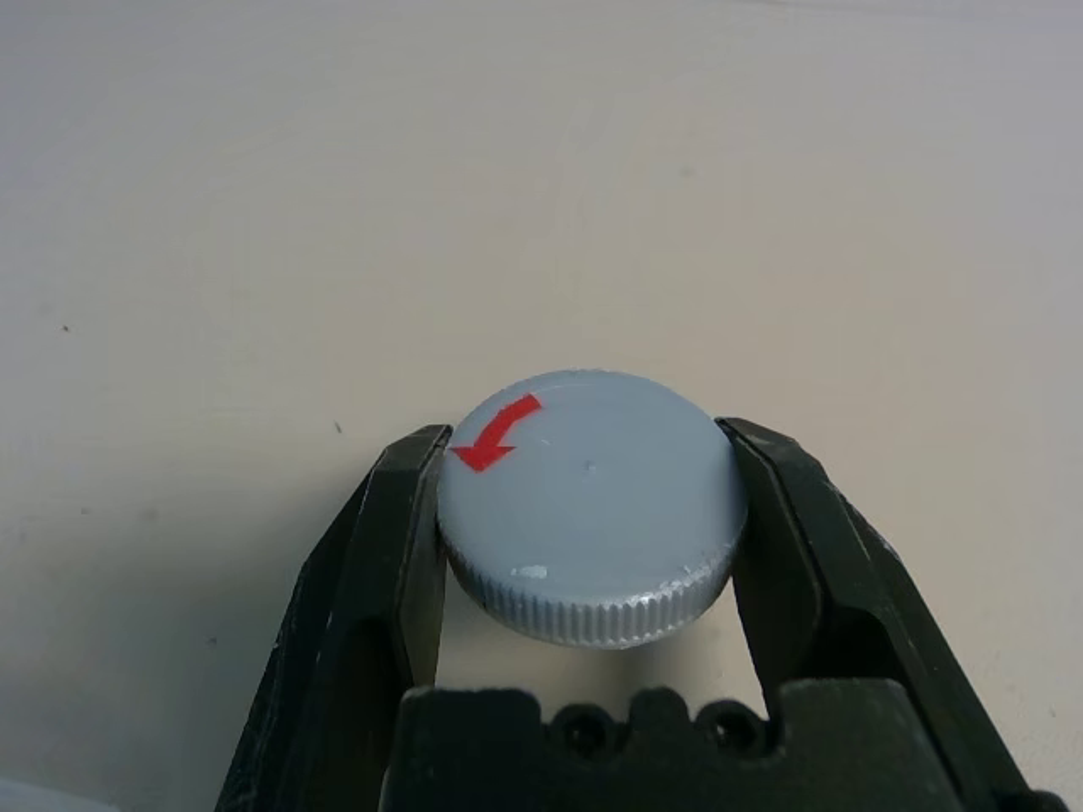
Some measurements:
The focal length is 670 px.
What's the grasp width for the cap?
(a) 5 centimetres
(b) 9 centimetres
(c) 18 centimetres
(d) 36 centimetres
(a) 5 centimetres
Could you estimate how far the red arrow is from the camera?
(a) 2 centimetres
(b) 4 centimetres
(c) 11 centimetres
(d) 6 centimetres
(c) 11 centimetres
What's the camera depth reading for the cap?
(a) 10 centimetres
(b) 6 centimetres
(a) 10 centimetres
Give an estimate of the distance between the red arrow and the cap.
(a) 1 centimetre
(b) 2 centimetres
(b) 2 centimetres
